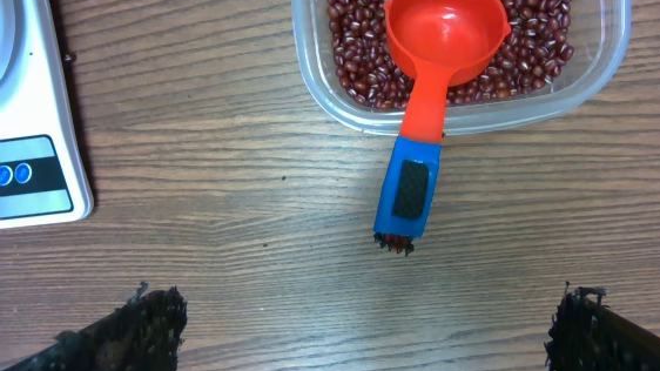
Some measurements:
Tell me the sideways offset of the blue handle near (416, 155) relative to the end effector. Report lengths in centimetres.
2 cm to the right

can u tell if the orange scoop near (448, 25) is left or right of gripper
Right

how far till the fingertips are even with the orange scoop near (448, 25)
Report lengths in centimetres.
About 17 cm

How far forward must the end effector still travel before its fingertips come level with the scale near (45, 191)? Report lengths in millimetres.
About 161 mm

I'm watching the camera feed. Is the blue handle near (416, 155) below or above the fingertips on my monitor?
Above

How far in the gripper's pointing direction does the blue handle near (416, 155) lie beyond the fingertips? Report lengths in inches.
About 4 in

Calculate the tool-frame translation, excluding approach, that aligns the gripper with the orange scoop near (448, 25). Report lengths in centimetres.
4 cm to the right, 6 cm up

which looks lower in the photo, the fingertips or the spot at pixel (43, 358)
The spot at pixel (43, 358)

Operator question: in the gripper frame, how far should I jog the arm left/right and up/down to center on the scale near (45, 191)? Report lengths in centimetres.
23 cm to the left, 5 cm down

